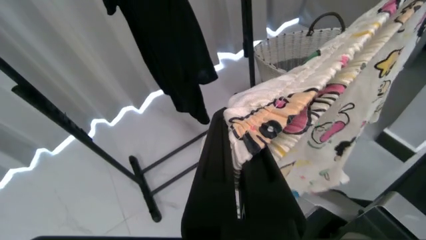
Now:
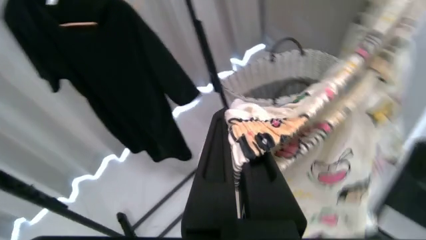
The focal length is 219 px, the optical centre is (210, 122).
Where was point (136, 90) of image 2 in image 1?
[175, 39]
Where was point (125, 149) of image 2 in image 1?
[145, 102]
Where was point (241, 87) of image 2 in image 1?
[272, 58]
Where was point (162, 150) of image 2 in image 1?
[184, 103]
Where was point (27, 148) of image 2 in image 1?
[57, 80]
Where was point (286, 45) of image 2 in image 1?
[327, 21]
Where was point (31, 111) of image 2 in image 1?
[64, 44]
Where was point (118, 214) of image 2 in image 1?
[130, 157]
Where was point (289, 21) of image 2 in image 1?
out of view
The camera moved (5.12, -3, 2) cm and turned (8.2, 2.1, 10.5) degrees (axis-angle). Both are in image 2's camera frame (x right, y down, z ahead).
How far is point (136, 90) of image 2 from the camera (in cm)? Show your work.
Same point in image 1: (175, 39)
Lens distortion: small
With the camera's turn undone = (175, 39) rotated by (-8.2, -2.1, -10.5) degrees = (157, 81)
Parallax in x = 157 − 136 = 21 px
Pixels from centre = 157 − 210 = -53 px
Depth = (focal length × move right − pixels from centre × move ahead) ÷ parallax = (219 × 5.12 − (-53) × 2) ÷ 21 = (1121.28 − (-106)) ÷ 21 = 1227.28 ÷ 21 = 58.4 cm
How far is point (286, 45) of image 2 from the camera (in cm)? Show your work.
Same point in image 1: (327, 21)
Lens distortion: small
With the camera's turn undone = (327, 21) rotated by (-8.2, -2.1, -10.5) degrees = (295, 41)
Parallax in x = 295 − 286 = 9 px, too small to triangulate
Depth ≈ 93.6 cm
